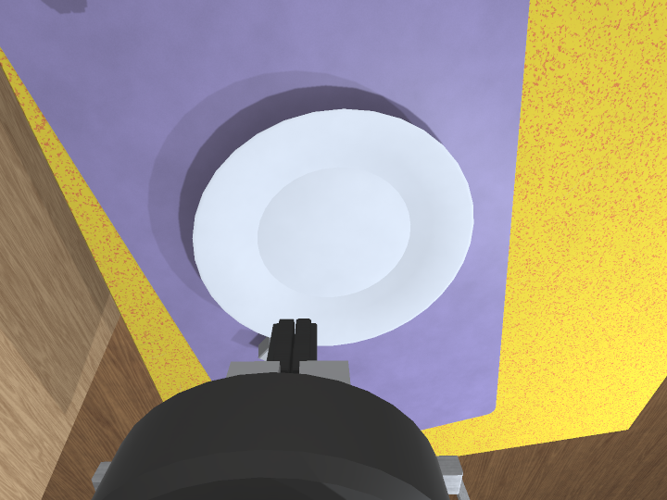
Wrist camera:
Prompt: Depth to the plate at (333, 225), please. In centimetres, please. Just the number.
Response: 37.7

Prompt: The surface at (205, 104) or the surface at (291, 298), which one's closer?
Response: surface at (205, 104)

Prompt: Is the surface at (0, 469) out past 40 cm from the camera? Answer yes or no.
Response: yes

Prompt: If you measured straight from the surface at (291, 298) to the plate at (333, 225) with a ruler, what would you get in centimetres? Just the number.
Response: 9.7

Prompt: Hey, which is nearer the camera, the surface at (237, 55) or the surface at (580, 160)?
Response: surface at (237, 55)

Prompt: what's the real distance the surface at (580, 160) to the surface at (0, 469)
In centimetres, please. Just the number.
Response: 86.5

